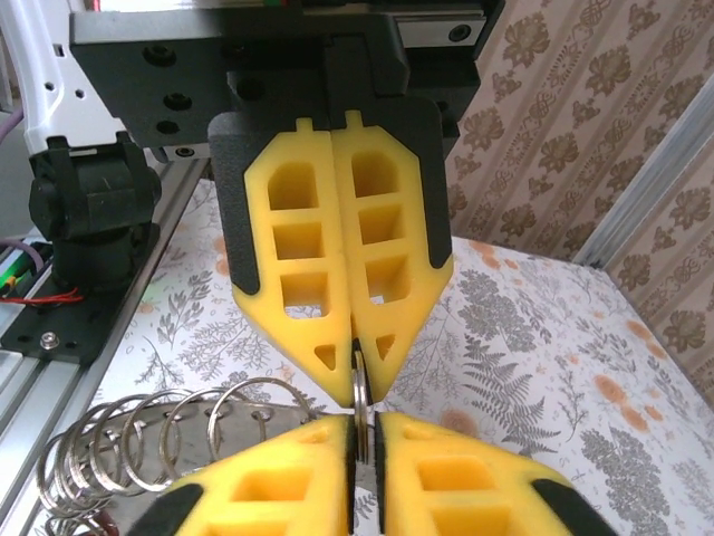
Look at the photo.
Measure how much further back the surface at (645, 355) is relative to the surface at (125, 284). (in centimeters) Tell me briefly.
About 18.8 cm further away.
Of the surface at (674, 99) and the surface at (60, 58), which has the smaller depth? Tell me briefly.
That's the surface at (60, 58).
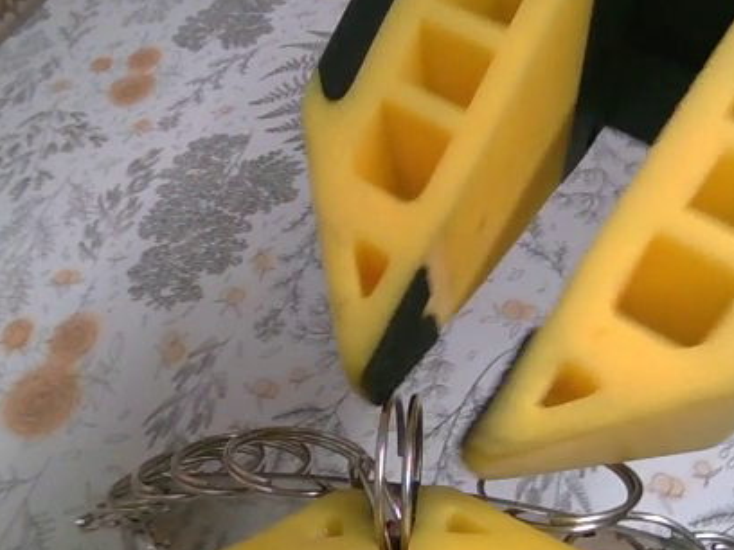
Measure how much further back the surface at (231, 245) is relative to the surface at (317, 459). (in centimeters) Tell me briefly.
About 10.3 cm further away.
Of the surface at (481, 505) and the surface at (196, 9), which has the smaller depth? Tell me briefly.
That's the surface at (481, 505).
